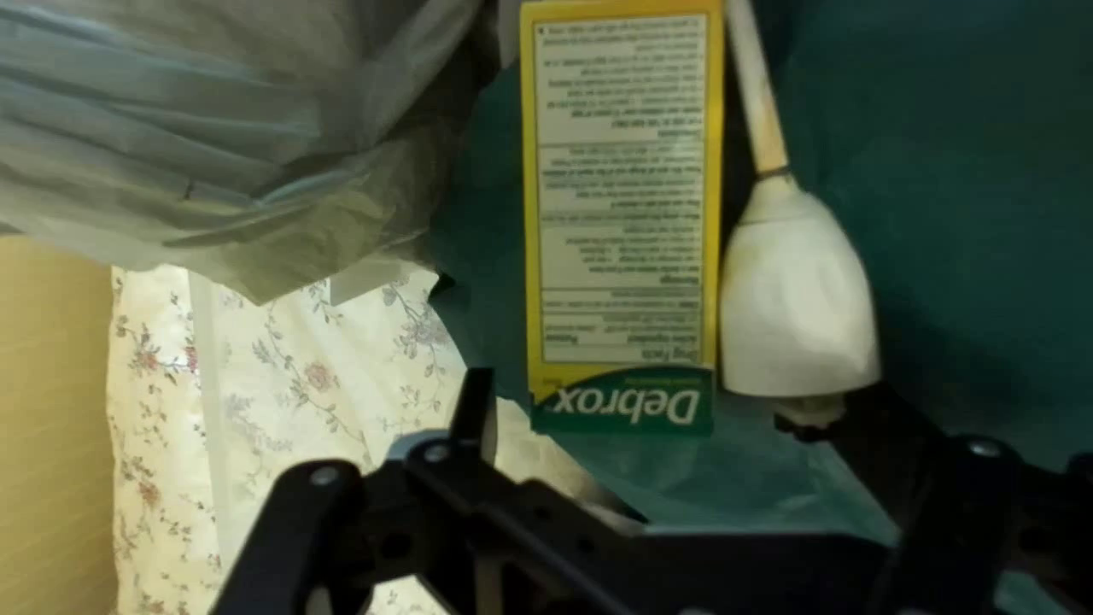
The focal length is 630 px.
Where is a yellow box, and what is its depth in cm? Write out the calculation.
Position in the image: (620, 58)
Opposite edges: (525, 217), (720, 217)
Apparent span = 720 − 525 = 195 px
True span ≈ 4.4 cm
Distance from the camera = focal length × true span ÷ apparent span = 630 × 4.4 ÷ 195 = 14.2 cm
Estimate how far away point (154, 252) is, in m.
0.147
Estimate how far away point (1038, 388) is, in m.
0.125
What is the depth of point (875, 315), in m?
0.141
